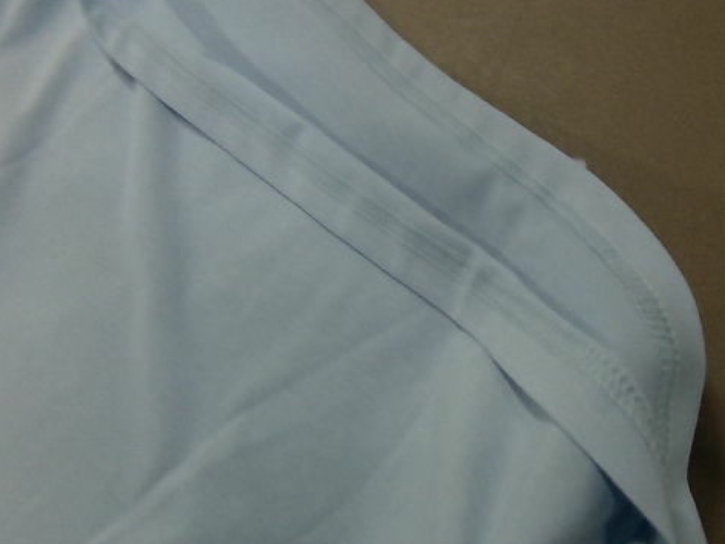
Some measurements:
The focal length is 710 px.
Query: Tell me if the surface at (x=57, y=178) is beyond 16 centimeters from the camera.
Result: Yes
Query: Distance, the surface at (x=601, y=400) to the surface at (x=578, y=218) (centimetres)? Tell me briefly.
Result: Just about 6.7 centimeters.
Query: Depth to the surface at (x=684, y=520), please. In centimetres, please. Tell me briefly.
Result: Estimated at 19.4 centimeters.
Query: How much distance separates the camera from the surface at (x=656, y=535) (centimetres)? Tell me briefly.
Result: About 19.2 centimeters.
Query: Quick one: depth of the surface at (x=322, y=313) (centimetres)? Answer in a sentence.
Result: The depth is 26.8 centimeters.
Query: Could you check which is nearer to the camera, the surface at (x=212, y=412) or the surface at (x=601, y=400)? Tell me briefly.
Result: the surface at (x=601, y=400)
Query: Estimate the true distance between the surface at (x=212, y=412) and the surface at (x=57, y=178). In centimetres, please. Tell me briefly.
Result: Close to 14.6 centimeters.
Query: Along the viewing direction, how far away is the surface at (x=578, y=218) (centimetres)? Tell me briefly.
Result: Looks like 24.3 centimeters.
